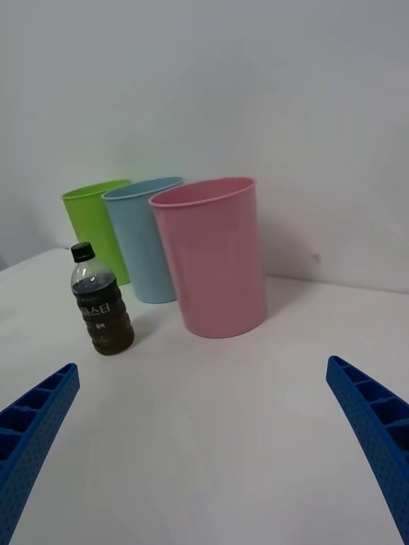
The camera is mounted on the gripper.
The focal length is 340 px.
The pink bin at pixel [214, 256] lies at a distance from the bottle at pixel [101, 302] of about 0.18 m.
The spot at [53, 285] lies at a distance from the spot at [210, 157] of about 0.53 m.
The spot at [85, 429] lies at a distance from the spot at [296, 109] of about 0.56 m.
